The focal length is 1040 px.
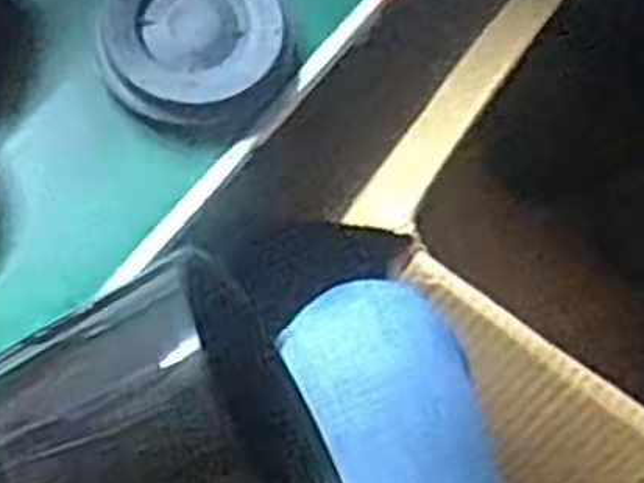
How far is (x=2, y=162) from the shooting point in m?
0.61

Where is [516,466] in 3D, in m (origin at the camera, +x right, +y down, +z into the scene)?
(0.116, 0.138, 0.670)

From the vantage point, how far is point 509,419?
0.66m

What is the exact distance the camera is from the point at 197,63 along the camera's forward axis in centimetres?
62.0

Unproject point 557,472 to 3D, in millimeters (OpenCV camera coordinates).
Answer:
(138, 139, 663)

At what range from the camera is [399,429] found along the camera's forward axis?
501 millimetres

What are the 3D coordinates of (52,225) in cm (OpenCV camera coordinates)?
(-16.1, -1.0, 60.8)

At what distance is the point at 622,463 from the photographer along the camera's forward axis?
648mm

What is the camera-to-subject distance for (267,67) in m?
0.62

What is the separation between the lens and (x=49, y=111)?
2.044 ft

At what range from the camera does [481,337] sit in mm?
649

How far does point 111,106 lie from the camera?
625 mm
